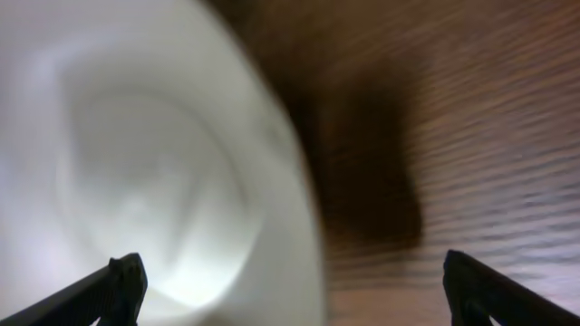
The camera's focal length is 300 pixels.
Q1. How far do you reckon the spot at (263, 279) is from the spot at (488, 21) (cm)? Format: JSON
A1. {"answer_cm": 13}

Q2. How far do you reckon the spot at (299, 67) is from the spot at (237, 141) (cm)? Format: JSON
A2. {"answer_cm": 4}

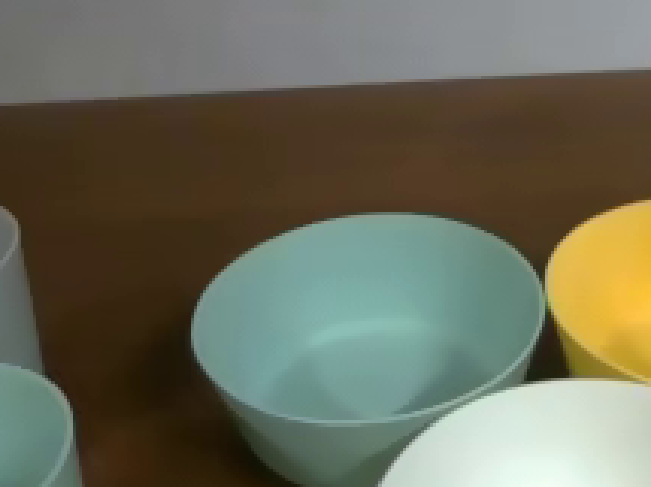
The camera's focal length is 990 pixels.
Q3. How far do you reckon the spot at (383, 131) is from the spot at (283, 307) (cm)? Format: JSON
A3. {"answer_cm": 21}

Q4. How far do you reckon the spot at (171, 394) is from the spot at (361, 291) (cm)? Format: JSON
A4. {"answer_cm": 8}

